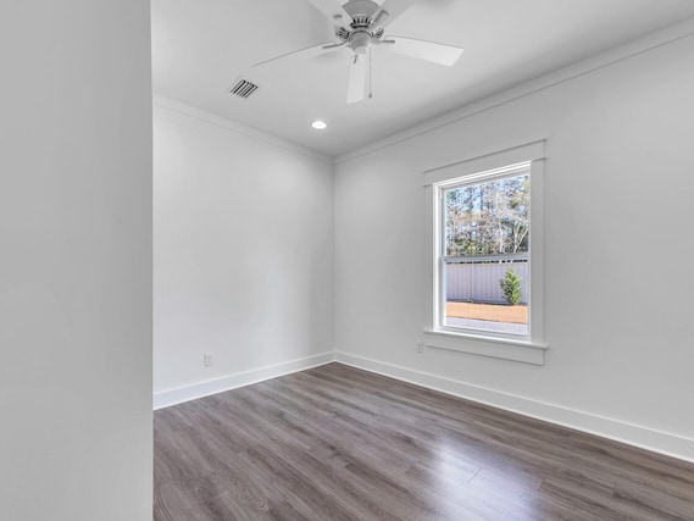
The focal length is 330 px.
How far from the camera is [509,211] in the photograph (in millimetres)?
2925

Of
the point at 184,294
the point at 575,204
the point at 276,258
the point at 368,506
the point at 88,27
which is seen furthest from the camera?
the point at 276,258

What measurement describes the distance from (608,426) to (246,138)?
4.08 metres

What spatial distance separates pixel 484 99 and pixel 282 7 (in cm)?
192

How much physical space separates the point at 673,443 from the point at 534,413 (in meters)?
0.81

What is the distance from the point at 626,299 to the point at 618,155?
40.2 inches

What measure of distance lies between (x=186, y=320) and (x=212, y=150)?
168 centimetres

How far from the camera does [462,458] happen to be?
2071 millimetres

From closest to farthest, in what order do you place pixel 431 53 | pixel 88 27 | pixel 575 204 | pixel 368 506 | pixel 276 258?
pixel 88 27
pixel 368 506
pixel 431 53
pixel 575 204
pixel 276 258

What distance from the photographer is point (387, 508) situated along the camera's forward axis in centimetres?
165

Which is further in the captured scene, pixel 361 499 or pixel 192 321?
pixel 192 321

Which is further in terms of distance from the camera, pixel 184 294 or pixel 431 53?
pixel 184 294

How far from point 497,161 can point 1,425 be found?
10.6 ft

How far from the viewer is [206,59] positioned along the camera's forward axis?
2487 mm

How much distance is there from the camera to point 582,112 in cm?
245

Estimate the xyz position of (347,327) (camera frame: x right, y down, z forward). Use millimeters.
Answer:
(7, 875, 4290)

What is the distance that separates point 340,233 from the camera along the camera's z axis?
4.42 metres

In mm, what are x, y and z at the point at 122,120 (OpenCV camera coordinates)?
(-525, -328, 788)

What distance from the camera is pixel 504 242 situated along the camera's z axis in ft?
9.66

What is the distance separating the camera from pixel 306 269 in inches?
164

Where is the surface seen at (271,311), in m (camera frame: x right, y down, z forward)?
(-0.86, 0.59, 3.78)

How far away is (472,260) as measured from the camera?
10.4 feet

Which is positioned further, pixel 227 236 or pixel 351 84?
pixel 227 236
